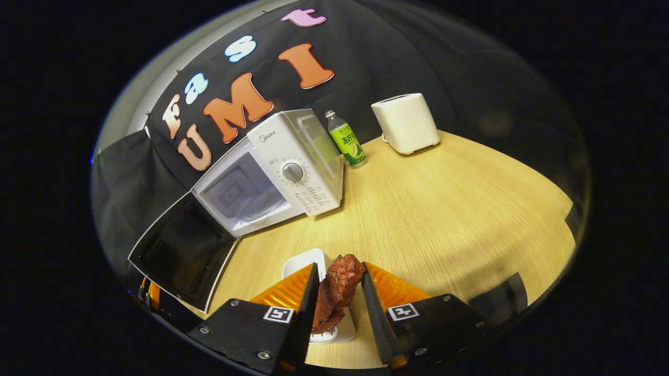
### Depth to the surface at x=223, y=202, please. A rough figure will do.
I'd say 47 cm.

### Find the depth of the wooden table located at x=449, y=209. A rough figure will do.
About 20 cm.

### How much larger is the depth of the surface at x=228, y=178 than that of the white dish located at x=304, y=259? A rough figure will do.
The surface at x=228, y=178 sits 20 cm further back.

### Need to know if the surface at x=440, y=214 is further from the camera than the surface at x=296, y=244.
nope

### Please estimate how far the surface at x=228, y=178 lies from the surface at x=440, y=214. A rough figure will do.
The distance is about 51 cm.

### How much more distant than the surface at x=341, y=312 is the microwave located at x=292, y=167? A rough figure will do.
Close to 19 cm.

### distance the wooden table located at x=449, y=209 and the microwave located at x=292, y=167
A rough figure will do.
That's roughly 27 cm.

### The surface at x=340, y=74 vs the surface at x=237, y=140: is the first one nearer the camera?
yep

